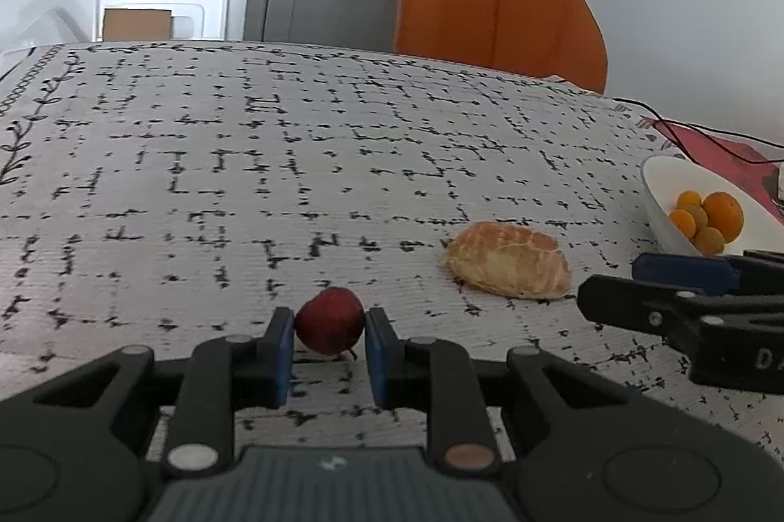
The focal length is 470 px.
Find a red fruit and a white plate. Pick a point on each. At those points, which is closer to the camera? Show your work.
Red fruit: at (331, 320), depth: about 14.3 cm
White plate: at (666, 177), depth: about 30.8 cm
Depths: 14.3 < 30.8
Closer to the camera: red fruit
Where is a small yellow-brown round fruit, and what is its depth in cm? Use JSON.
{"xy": [709, 240], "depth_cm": 25.5}
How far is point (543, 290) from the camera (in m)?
0.215
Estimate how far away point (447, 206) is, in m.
0.262
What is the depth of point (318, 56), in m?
0.439
